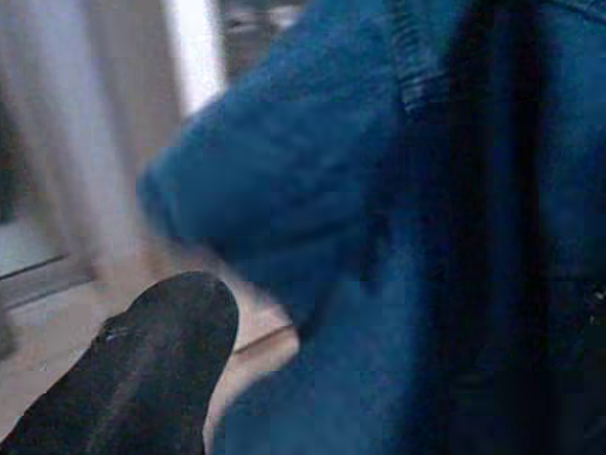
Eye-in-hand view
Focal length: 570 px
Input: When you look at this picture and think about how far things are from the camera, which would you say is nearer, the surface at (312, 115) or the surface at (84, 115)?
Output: The surface at (312, 115).
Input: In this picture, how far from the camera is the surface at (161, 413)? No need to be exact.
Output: About 7 cm.
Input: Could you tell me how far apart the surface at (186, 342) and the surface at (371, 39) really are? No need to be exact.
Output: About 13 cm.
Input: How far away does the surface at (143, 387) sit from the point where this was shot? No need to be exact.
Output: About 7 cm.
